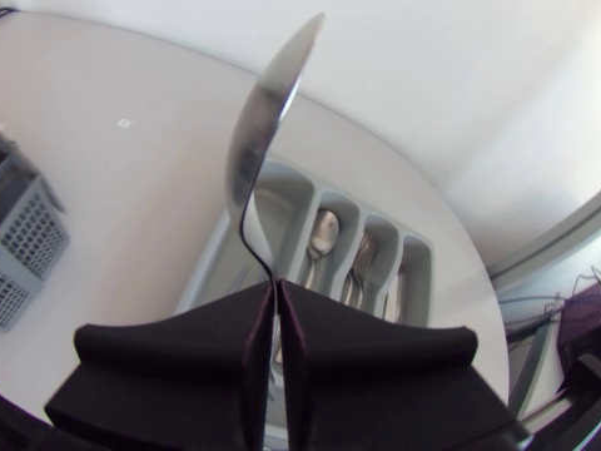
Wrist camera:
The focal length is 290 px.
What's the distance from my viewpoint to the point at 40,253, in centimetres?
approximately 18.4 cm
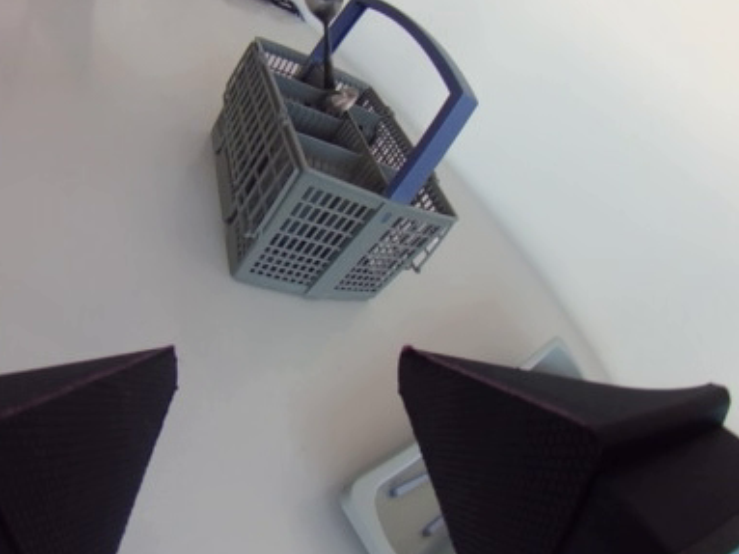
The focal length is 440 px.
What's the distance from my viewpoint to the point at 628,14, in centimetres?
approximately 57.5 cm
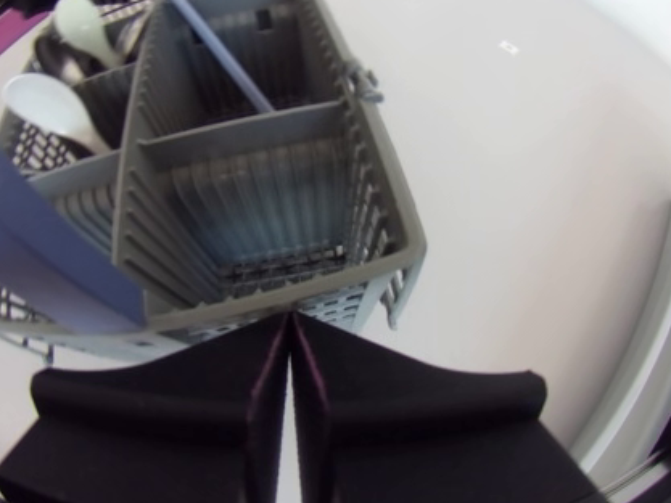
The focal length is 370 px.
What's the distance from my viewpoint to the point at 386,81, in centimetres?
approximately 26.5 cm
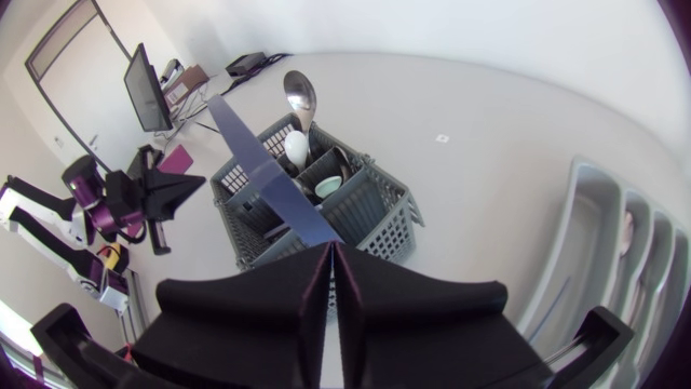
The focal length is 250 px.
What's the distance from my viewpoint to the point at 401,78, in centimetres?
approximately 50.8 cm
